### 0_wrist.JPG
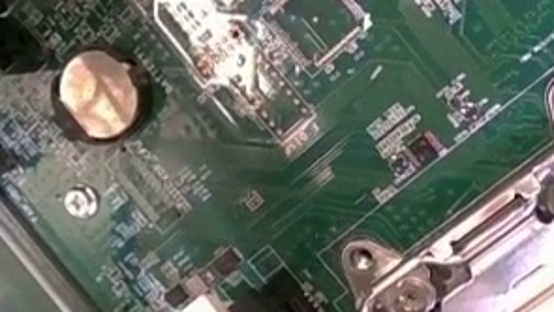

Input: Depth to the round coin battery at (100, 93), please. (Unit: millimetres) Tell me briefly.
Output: Its depth is about 166mm.
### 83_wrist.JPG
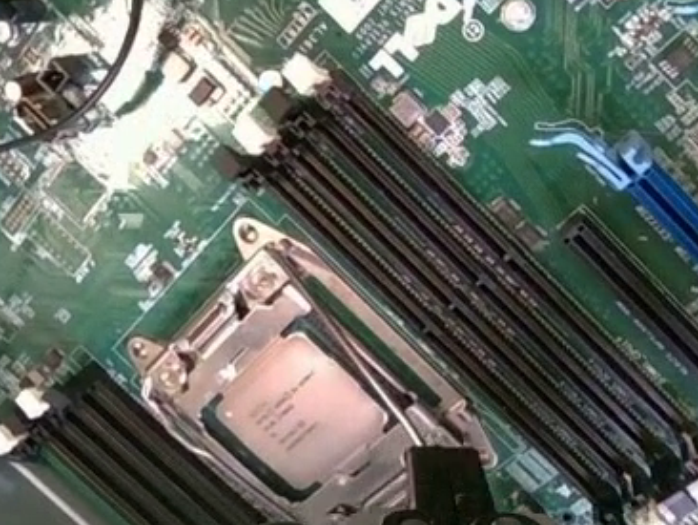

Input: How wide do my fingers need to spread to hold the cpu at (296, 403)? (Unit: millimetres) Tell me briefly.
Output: 42mm wide.
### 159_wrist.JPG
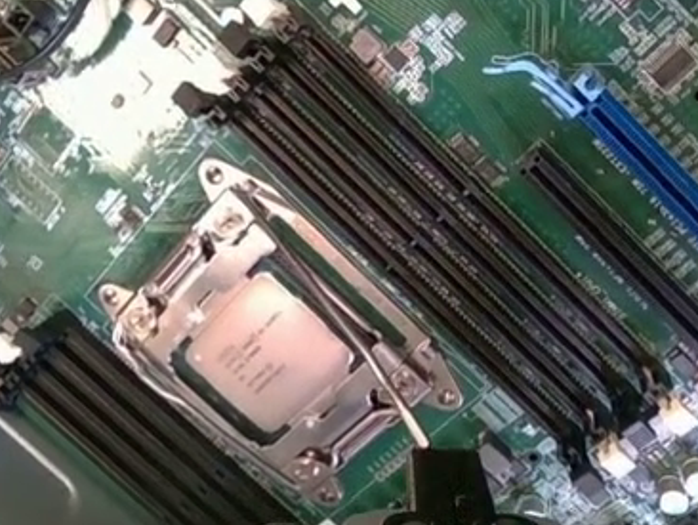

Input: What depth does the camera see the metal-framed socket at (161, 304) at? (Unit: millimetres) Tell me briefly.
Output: It's 230mm away.
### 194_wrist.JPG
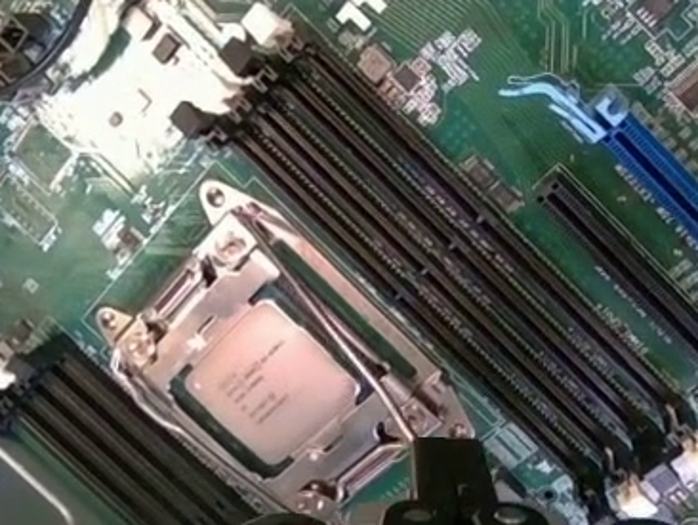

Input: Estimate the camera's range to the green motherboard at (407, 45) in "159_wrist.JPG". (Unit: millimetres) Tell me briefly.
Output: Roughly 193mm.
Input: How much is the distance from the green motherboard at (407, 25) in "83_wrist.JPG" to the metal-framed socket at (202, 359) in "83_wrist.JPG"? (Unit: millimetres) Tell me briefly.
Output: My estimate is 113mm.
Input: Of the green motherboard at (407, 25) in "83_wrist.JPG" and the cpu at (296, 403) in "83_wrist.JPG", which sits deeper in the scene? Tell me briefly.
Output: That would be the cpu.
